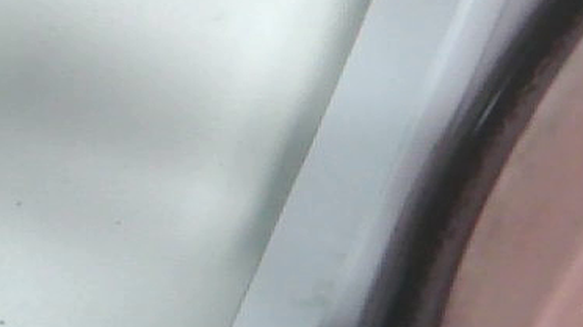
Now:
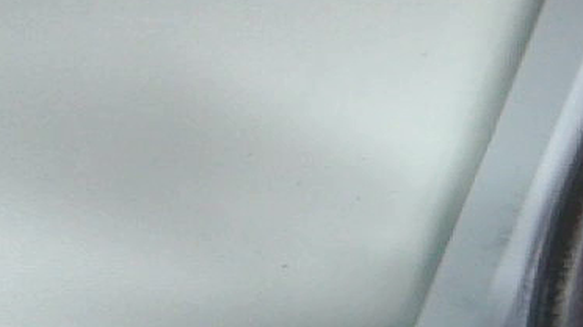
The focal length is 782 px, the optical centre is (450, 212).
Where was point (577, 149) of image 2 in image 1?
[427, 172]
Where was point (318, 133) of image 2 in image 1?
[45, 131]
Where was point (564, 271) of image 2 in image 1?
out of view
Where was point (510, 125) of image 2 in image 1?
[333, 128]
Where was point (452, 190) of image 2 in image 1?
[256, 205]
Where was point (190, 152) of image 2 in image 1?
out of view
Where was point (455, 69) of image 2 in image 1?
[257, 41]
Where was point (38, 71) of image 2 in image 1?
out of view
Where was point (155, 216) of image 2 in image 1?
out of view
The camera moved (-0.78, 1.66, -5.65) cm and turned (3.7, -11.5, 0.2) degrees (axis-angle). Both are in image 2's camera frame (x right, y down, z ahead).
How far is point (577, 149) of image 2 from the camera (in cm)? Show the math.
Match in image 1: (427, 172)
Lens distortion: small
With the camera's turn undone = (427, 172) rotated by (-3.7, 11.5, -0.2) degrees = (585, 222)
Parallax in y = 222 - 149 = 73 px
Pixels from centre = 222 - 212 = 10 px
Depth = (focal length × move down - pixels from centre × move ahead) / parallax = (782 × 1.66 - 10 × (-5.65)) / 73 = (1298.12 - (-56.5)) / 73 = 1354.62 / 73 = 18.6 cm
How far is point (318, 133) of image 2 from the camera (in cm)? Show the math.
Match in image 1: (45, 131)
Lens distortion: small
With the camera's turn undone = (45, 131) rotated by (-3.7, 11.5, -0.2) degrees = (229, 187)
Parallax in x = 229 - 318 = -89 px
Pixels from centre = 229 - 450 = -221 px
Depth = (focal length × move right - pixels from centre × move ahead) / parallax = (782 × (-0.78) - (-221) × (-5.65)) / (-89) = (-609.96 - 1248.65) / (-89) = -1858.61 / (-89) = 20.9 cm
